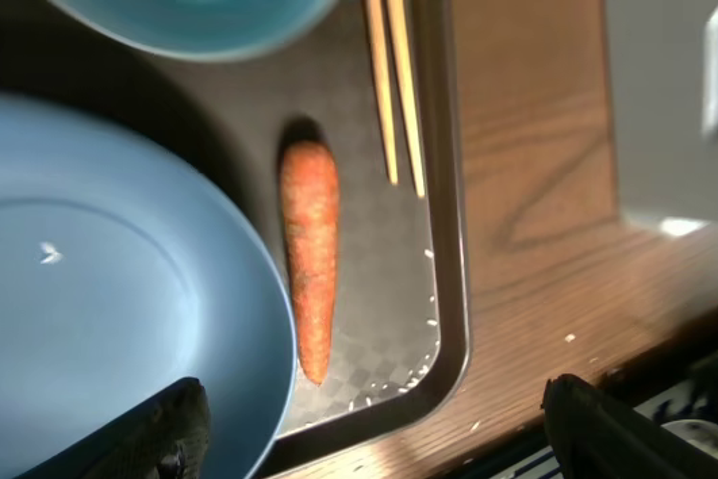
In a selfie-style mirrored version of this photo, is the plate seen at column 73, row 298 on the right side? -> yes
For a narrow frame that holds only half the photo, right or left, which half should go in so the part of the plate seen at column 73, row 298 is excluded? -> right
